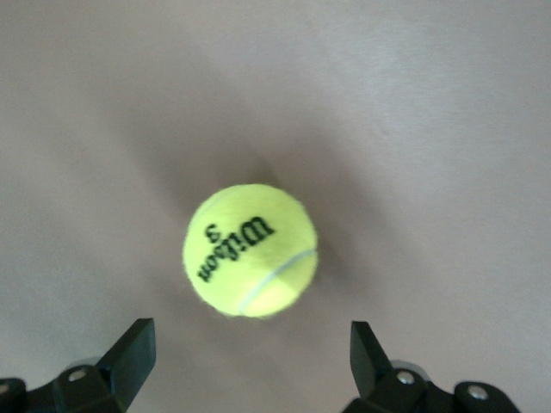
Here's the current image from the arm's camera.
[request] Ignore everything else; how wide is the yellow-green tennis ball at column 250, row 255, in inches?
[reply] ~2.4 in
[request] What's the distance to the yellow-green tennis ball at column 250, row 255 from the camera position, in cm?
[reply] ~14.2 cm
